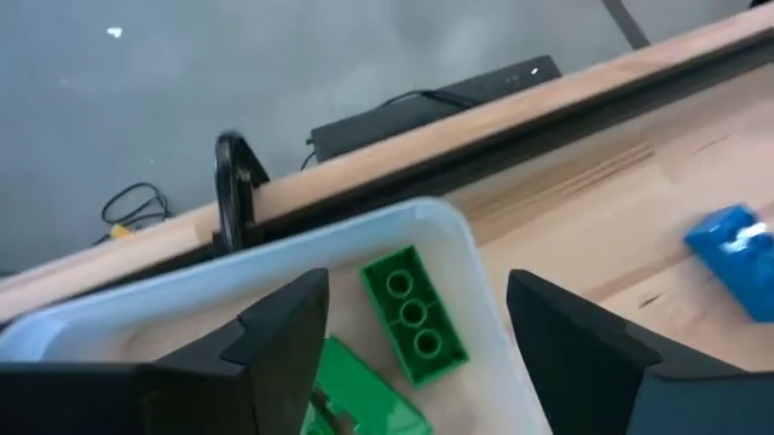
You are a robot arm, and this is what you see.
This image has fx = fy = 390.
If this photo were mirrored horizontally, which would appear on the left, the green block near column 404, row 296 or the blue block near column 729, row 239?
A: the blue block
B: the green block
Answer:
A
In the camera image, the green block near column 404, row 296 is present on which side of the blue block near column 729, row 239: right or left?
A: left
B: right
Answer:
A
